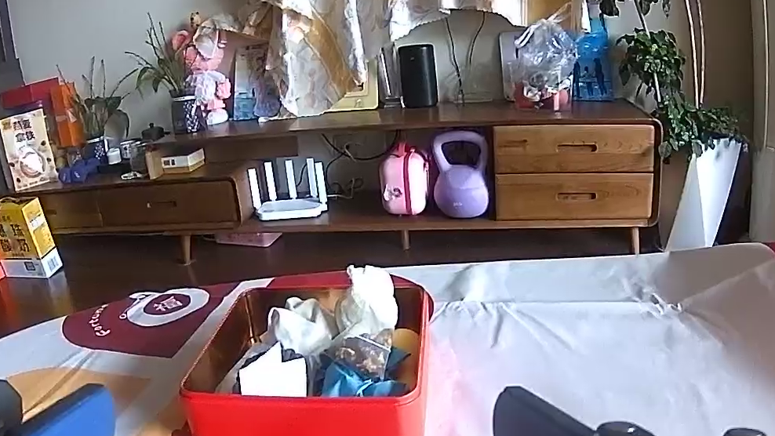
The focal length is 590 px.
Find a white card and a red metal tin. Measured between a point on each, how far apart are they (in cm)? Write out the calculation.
White card: at (272, 375), depth: about 46.2 cm
Red metal tin: at (308, 430), depth: about 40.9 cm
Gap across the image: about 4.2 cm
Depth gap = 46.2 - 40.9 = 5.3 cm
Total distance = sqrt(gap across the image^2 + depth gap^2) = sqrt(4.2^2 + 5.3^2) = 6.8 cm
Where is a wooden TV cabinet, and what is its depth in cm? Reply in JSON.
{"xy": [573, 196], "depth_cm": 162.7}
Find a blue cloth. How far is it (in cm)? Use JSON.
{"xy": [355, 379], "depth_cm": 43.5}
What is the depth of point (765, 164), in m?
1.401
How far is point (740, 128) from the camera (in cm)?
145.6
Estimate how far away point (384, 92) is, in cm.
198.0
